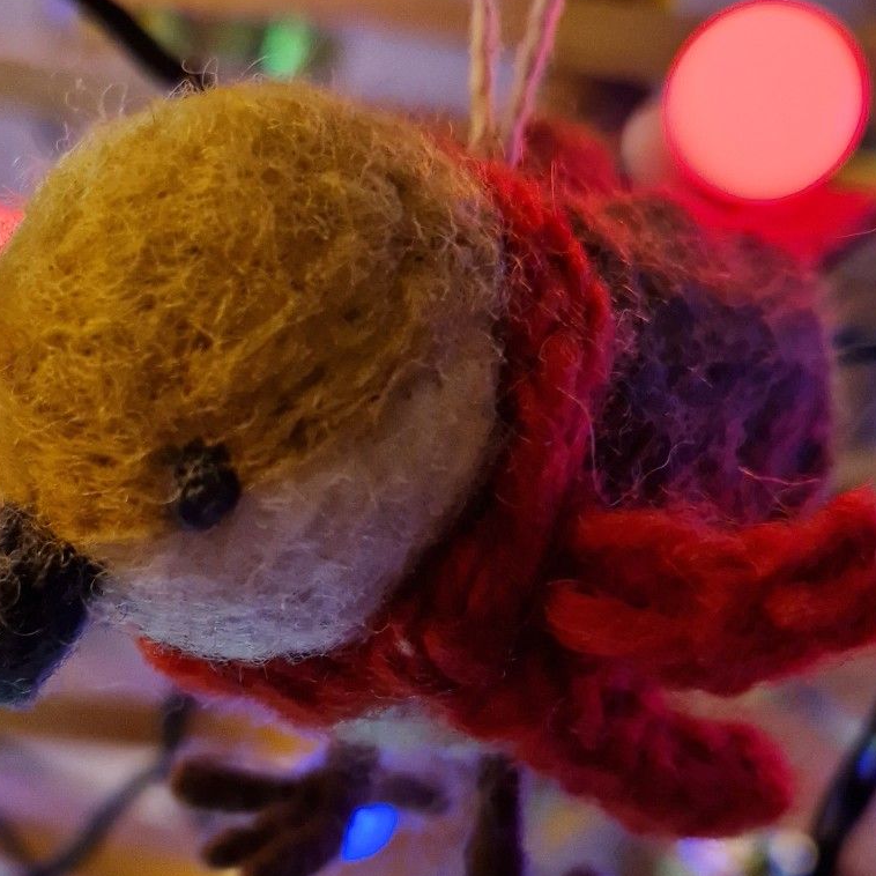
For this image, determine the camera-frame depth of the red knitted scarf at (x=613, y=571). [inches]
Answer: 5.4 in.
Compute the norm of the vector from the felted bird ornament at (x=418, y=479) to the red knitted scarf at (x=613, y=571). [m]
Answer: 0.018 m.
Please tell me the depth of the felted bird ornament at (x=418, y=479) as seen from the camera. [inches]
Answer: 5.2 in.
